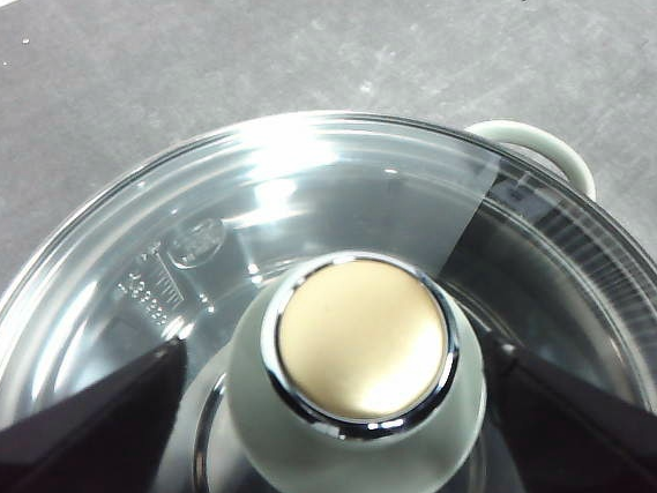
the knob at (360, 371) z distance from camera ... 122 mm
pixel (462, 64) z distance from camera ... 437 mm
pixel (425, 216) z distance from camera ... 236 mm
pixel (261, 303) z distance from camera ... 149 mm
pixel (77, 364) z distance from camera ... 183 mm
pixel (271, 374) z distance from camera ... 123 mm
